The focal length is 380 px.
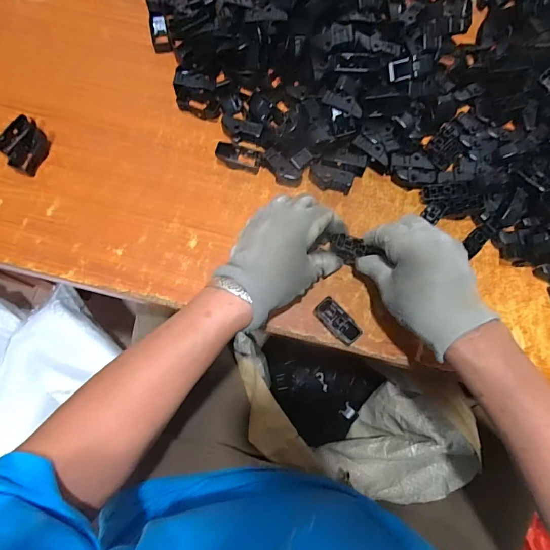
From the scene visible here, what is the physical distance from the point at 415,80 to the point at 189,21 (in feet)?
0.882

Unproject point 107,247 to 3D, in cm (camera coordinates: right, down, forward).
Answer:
(-17.9, -2.9, 40.3)

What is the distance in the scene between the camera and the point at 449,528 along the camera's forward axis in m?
0.418

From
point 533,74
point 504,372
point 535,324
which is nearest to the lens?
point 504,372

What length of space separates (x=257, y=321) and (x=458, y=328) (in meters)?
0.160

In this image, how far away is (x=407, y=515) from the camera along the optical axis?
43.5 cm

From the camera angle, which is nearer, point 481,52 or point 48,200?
point 48,200

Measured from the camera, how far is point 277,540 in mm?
260

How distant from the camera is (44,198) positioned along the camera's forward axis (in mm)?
419

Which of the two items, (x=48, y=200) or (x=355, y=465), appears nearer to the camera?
(x=48, y=200)

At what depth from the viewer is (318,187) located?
0.431m

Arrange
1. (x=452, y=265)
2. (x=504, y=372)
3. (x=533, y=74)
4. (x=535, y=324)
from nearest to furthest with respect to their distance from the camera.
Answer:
(x=504, y=372), (x=452, y=265), (x=535, y=324), (x=533, y=74)

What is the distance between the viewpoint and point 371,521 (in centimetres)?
32.9

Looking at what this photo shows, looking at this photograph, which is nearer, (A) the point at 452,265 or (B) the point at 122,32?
(A) the point at 452,265

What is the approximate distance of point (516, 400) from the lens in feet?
0.892

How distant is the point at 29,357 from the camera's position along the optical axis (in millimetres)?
754

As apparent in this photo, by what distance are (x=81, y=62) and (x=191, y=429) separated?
46.6 centimetres

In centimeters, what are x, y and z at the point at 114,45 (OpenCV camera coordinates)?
(-20.4, -29.1, 48.2)

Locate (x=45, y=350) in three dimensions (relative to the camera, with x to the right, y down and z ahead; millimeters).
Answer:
(-460, 150, 758)

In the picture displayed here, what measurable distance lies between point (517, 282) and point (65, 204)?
0.498 m

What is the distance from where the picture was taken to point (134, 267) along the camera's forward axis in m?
0.400

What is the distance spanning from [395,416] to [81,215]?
445mm

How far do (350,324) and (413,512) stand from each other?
24.7 cm
